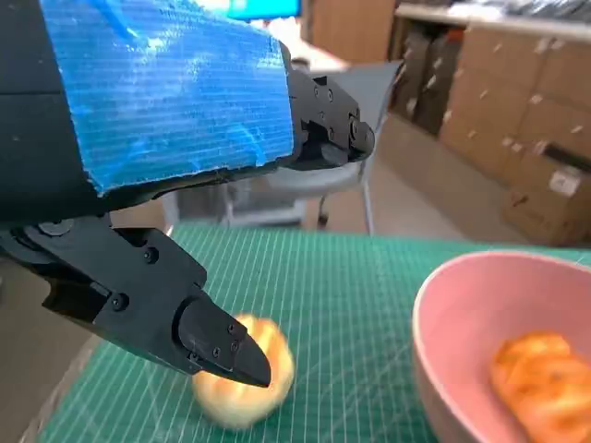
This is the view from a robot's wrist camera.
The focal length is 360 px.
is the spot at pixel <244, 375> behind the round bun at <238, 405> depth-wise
No.
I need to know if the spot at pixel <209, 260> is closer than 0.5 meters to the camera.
Yes.
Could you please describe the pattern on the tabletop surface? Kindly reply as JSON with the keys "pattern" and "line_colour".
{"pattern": "thin lines", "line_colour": "pale"}
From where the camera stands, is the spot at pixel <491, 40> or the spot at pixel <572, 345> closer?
The spot at pixel <572, 345>.
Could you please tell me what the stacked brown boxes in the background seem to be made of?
Cardboard, it seems
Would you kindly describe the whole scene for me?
A dark gripper with blue tape on it reaches over a green tabletop, close to a small bread-like item. To the right is a pink bowl with another golden-brown, bread-like item inside. The blurry background shows a grey chair and a number of brown boxes.
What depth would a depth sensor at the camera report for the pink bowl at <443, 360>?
Around 0.281 meters.
